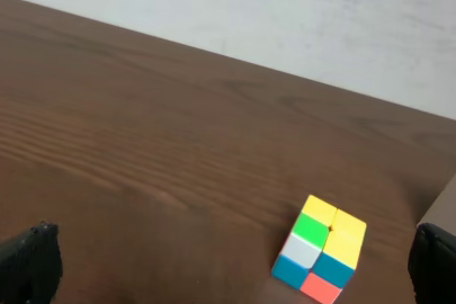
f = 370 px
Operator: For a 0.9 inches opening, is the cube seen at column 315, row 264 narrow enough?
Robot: No
